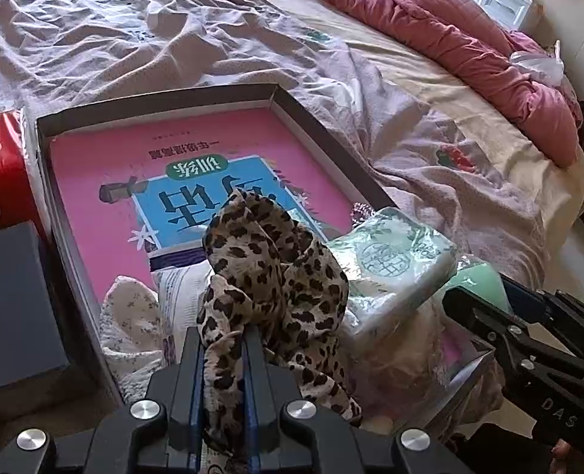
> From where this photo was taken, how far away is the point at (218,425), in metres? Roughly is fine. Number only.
0.10
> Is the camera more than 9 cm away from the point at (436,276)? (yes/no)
yes
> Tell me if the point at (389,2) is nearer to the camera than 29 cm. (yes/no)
no
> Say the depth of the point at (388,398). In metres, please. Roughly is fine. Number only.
0.18
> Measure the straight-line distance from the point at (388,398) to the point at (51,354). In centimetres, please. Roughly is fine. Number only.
16
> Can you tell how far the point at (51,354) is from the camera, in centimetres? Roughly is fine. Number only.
12
